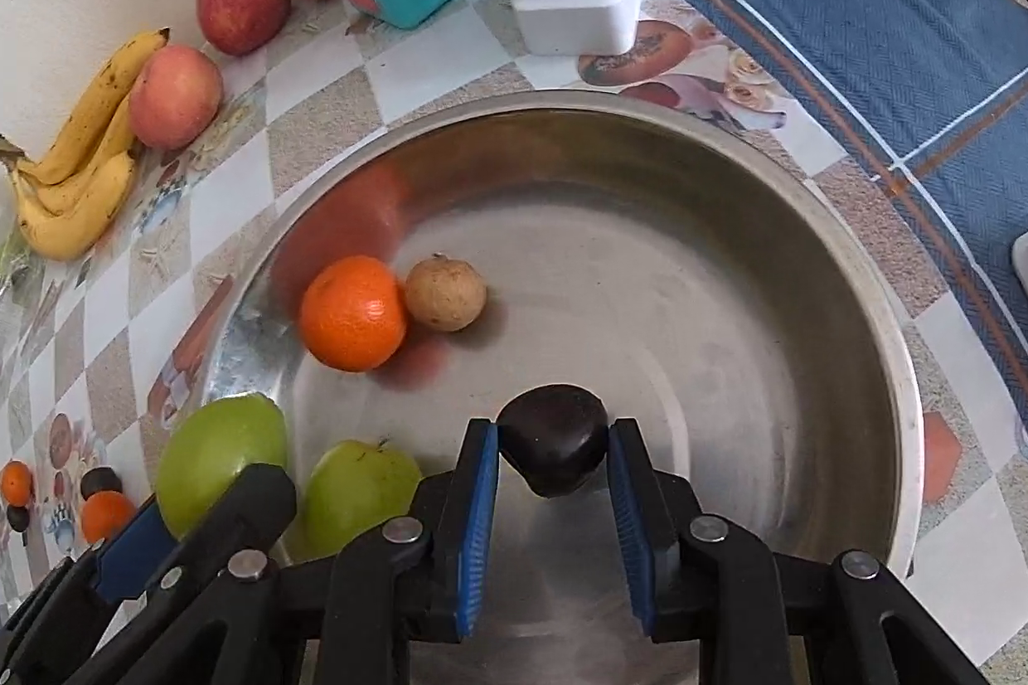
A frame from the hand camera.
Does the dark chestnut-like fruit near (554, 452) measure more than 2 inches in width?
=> No
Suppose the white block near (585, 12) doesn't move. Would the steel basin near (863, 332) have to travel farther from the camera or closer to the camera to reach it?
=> Farther
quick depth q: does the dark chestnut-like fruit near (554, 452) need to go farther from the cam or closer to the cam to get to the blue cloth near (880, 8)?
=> Farther
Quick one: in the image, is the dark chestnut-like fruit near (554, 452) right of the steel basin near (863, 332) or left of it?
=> Left
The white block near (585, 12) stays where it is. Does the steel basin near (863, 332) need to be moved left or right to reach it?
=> Left
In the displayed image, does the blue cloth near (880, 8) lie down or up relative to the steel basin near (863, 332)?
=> Up
